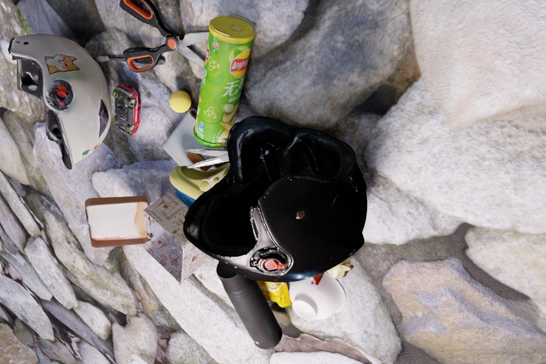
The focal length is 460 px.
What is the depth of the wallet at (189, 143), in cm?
91.0
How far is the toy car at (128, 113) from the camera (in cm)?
96.1
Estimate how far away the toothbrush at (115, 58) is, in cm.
90.6
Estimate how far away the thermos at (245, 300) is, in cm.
96.1
